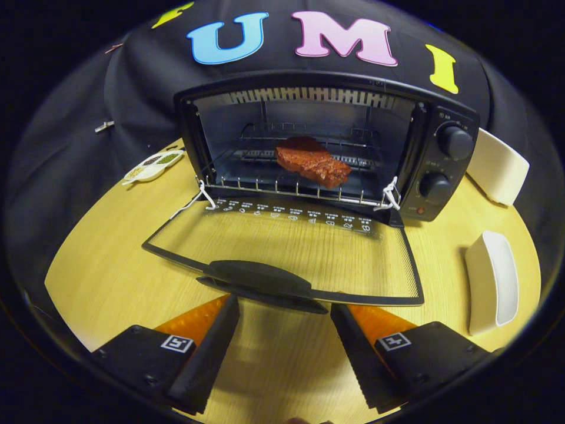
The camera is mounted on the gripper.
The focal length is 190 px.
- What's the distance to point column 212, row 179 from the camera position?
- 0.252 metres.
- How much distance separates the camera from point column 439, row 258?
- 0.164 metres.
- Compute the depth of point column 376, row 218 in camera coordinates.
- 0.206 metres.
- Is distance camera to point column 384, row 165 smaller than 0.1 metres? Return a boolean.
- False
- Range to point column 359, row 225?
- 0.207 metres.
- What's the range from the camera to point column 401, row 293?
- 0.137 metres.
- How far off is point column 168, row 127 from point column 401, row 293?
- 0.898 metres.
